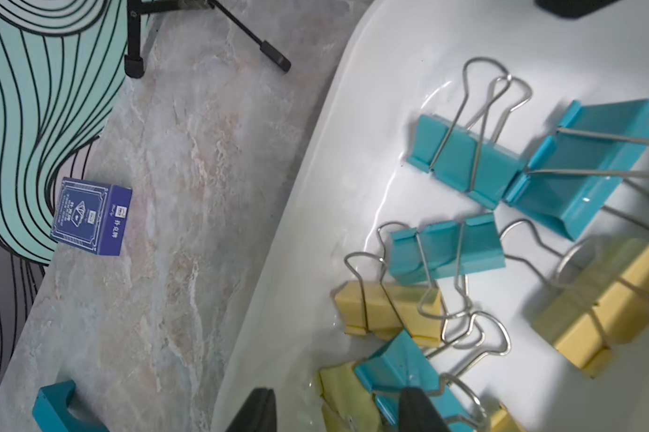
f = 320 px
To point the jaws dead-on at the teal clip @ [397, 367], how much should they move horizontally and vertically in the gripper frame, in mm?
right by 30 mm, down by 36 mm

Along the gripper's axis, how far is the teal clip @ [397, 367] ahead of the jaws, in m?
0.043 m

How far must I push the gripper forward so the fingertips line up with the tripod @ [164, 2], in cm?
24.9 cm

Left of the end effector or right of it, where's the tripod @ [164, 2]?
left

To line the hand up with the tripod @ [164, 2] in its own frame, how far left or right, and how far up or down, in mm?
left by 142 mm, up by 125 mm

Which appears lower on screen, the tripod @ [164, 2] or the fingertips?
the fingertips

